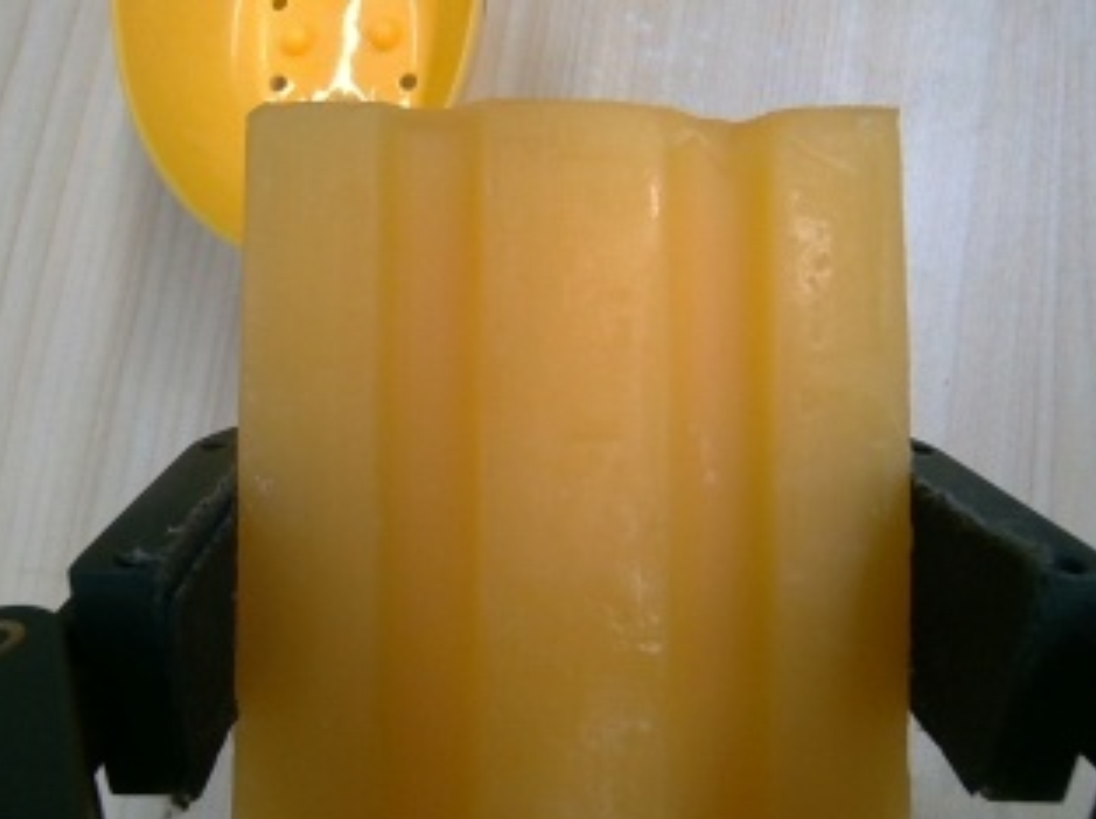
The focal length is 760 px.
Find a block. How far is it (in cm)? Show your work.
Location: (569, 474)
Edge pixels: (243, 469), (908, 469)
Apparent size = 908 − 243 = 665 px
Real size ≈ 6.7 cm
Depth = focal length × real size / apparent size = 760 × 6.7 / 665 = 7.7 cm
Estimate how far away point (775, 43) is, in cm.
19.8
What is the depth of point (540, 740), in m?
0.073
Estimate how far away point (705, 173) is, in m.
0.076
